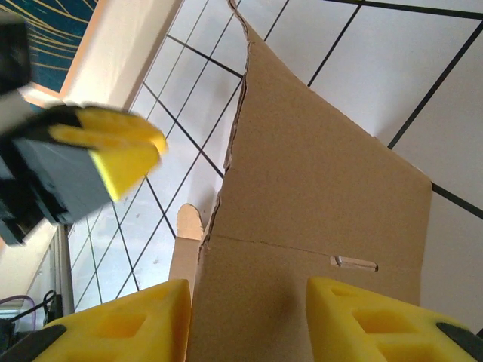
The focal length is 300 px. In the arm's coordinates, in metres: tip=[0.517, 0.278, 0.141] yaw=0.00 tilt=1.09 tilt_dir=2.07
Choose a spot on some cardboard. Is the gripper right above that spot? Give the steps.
Cardboard: at (318, 200)
Where the gripper would land: (391, 305)
Error right in the image: about 0.021 m (measured in the arm's xy plane; from this camera angle, the point appears left of the landing spot)
Error up in the image: about 0.028 m
Image right, in the arm's axes = (cos(yaw), sin(yaw)) = (cos(0.00), sin(0.00)) = (1.000, 0.000)
Image up, in the arm's axes = (-sin(yaw), cos(yaw)) = (0.000, 1.000)
Move = error right * image right + error up * image up = 0.021 * (1.000, 0.000) + 0.028 * (0.000, 1.000) = (0.021, 0.028) m
Goal = tip + move = (0.517, 0.278) + (0.021, 0.028) = (0.538, 0.306) m
Distance to move = sqrt(0.021^2 + 0.028^2) = 0.035 m
Lined up (within 0.02 m)? 0.035 >= 0.02, so no
